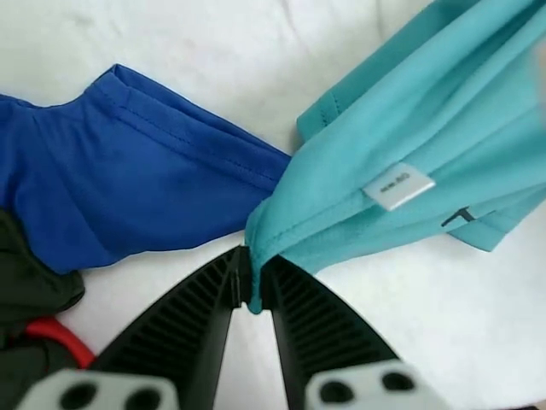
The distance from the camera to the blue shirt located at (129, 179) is 0.184 m.
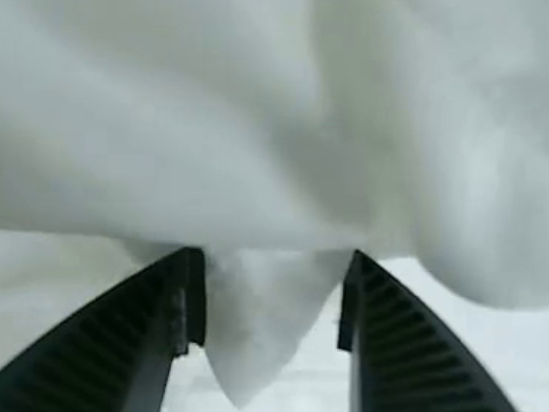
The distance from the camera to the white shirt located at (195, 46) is 0.108 m.
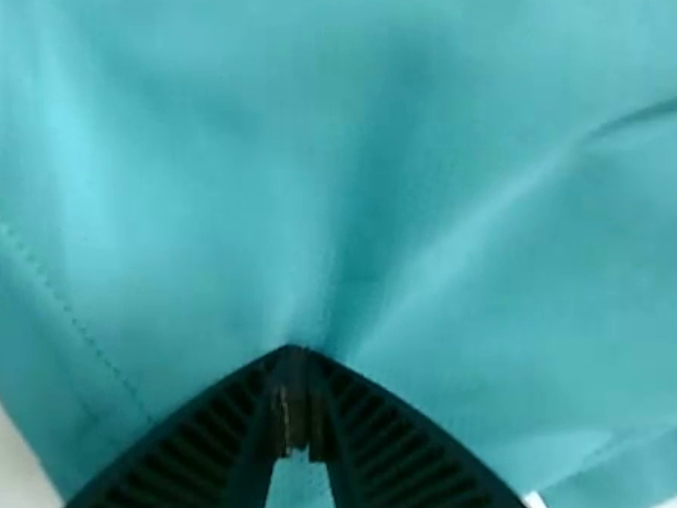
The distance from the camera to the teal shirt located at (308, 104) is 0.111 m.
